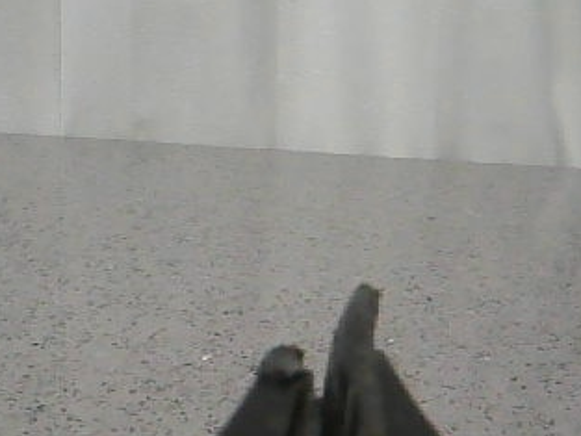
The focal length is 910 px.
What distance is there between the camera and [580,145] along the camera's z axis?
2.590 feet

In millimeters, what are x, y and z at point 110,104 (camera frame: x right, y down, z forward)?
(-155, -98, 795)

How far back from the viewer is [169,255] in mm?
526

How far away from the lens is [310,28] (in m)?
0.769

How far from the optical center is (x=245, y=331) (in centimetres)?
42.8

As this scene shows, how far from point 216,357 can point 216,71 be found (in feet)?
1.400

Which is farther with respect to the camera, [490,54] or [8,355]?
[490,54]

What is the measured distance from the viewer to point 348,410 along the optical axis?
0.105 metres

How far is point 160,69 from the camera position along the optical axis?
783 mm

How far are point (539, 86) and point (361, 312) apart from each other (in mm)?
674

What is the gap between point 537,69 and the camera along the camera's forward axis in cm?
76.9

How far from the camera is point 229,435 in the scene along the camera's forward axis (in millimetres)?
96

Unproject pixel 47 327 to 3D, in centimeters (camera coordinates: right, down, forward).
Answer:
(-11.1, 5.0, 42.3)

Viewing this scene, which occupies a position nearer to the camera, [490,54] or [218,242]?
[218,242]

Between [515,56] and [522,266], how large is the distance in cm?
28.8

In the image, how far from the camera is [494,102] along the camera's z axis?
0.781 m

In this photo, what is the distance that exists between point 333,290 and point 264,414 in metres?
0.384

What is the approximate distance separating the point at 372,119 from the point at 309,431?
0.699 meters

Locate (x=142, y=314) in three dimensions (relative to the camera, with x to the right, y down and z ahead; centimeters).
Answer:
(-7.1, 4.6, 44.2)

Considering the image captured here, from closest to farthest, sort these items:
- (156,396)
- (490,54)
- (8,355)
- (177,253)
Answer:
(156,396) < (8,355) < (177,253) < (490,54)

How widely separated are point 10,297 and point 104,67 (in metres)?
0.369

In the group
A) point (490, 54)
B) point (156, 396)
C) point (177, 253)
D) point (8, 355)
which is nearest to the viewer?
point (156, 396)

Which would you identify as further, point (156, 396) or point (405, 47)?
point (405, 47)
